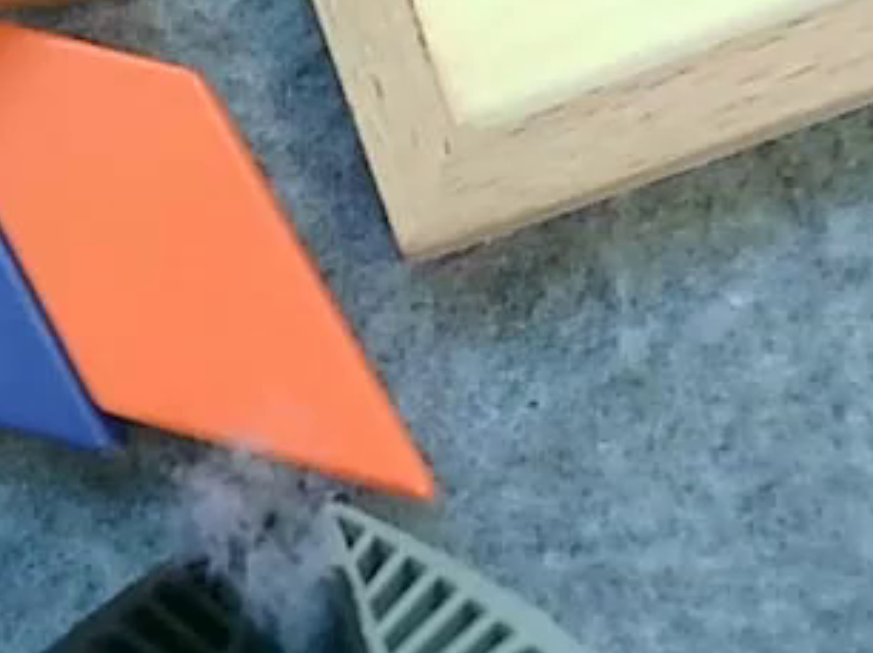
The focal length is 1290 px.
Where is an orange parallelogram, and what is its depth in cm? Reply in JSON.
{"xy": [175, 280], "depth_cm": 12.6}
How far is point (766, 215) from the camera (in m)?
0.131
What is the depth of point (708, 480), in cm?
13.0
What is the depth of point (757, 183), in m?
0.131
